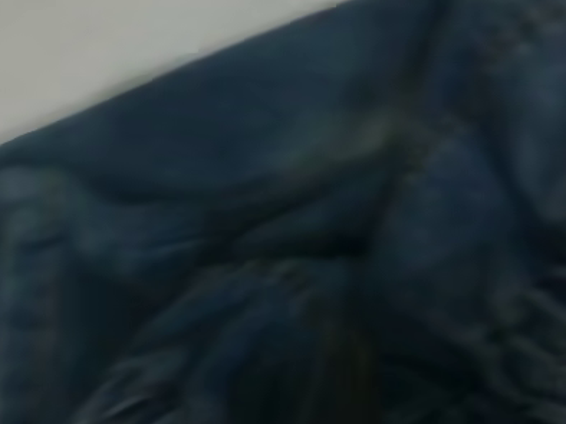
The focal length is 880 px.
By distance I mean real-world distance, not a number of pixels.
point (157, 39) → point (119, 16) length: 2 centimetres
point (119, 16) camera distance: 39 centimetres
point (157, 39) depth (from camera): 39 centimetres
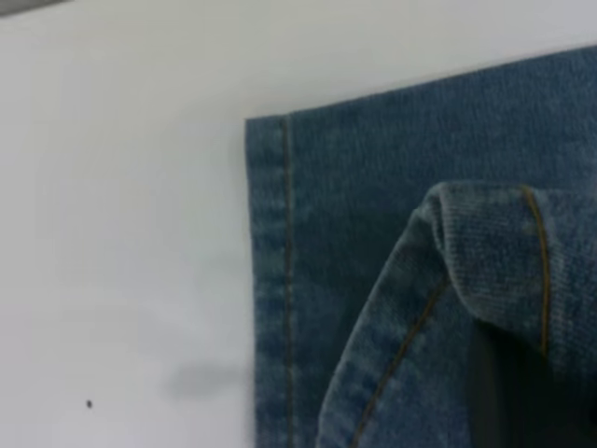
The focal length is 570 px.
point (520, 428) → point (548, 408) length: 1 centimetre
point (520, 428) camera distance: 9 centimetres
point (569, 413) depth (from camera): 9 centimetres
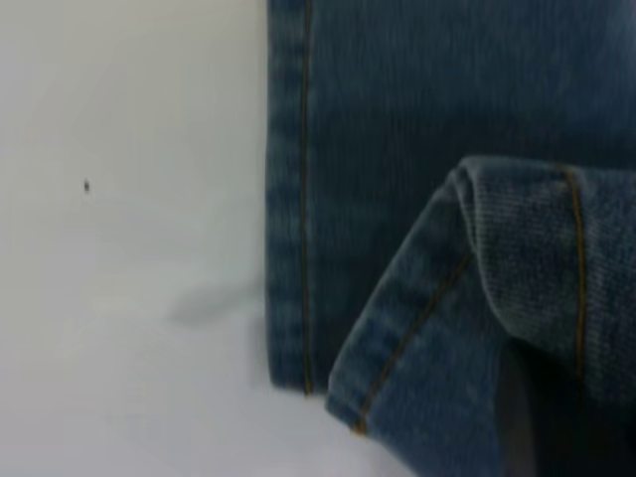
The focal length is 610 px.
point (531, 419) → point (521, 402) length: 1 centimetre
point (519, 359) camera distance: 12 centimetres
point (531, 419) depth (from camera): 10 centimetres
